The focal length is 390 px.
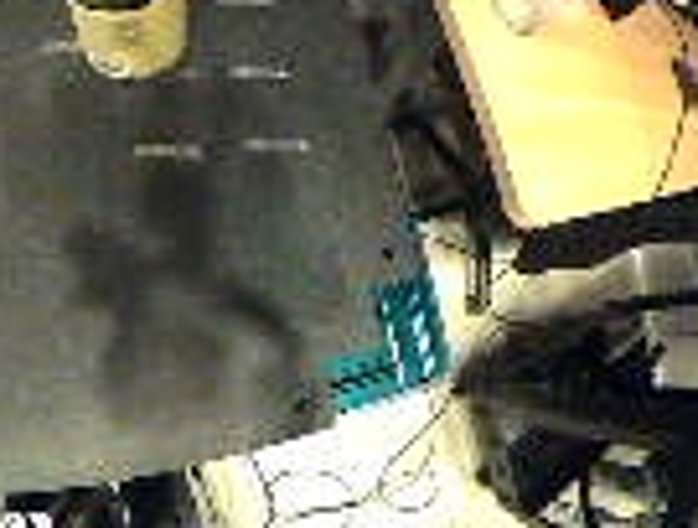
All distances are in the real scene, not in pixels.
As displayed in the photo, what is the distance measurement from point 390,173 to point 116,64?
0.736 feet

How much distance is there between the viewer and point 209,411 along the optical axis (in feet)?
0.789

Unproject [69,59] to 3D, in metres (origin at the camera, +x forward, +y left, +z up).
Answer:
(0.232, 0.215, 0.153)

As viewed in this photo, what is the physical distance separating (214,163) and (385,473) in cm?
115.2

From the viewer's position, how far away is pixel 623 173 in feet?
1.530

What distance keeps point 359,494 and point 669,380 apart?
167.2 cm

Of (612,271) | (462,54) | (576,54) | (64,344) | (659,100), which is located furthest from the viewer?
(612,271)

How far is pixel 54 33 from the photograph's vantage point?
22.8 cm

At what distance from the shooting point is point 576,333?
117.7 cm

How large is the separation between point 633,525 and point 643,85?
1144 millimetres

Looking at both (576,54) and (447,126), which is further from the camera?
(447,126)

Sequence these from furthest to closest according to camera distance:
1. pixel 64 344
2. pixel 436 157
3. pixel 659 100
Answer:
pixel 436 157 → pixel 659 100 → pixel 64 344

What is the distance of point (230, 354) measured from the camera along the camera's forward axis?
0.823 feet

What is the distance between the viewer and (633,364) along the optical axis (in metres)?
1.268

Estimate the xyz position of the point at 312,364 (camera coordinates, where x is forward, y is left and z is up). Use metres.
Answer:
(0.269, 0.026, -0.071)

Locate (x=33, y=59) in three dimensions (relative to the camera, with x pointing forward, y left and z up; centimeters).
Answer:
(22.1, 24.6, 15.4)

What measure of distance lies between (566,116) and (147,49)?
1.540 ft

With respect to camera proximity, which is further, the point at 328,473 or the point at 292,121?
the point at 328,473

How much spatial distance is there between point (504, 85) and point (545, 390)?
0.790 meters

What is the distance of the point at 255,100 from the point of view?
280 millimetres

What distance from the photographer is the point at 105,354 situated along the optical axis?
0.222 m

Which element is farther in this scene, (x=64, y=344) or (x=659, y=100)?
(x=659, y=100)

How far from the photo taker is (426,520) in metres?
1.150
